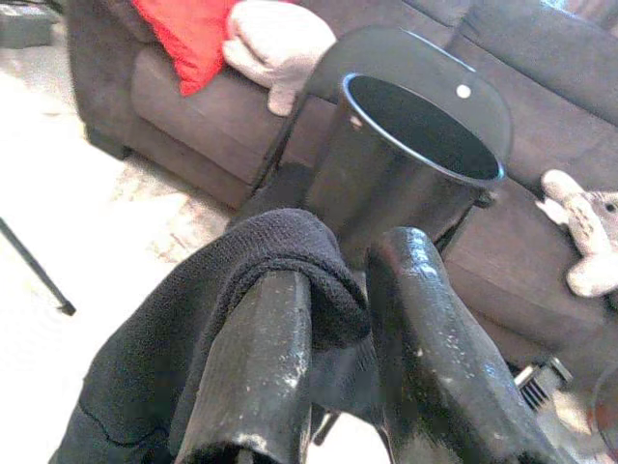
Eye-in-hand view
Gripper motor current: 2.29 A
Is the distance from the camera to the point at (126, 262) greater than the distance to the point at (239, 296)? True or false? True
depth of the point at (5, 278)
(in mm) About 818 millimetres
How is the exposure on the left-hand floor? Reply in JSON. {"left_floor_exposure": "overexposed"}
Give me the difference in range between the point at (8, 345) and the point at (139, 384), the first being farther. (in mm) About 611 millimetres
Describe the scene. Two dark gripper fingers hold a piece of black fabric near a dark, open bin on a black chair. Behind it is a dark sofa with a red cushion and plush toys on it. The floor on the left looks very bright.
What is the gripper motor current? The gripper motor current is 2.29 A.
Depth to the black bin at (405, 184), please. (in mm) About 550 millimetres
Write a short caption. A robot gripper holds black fabric beside an open bin in front of a sofa.
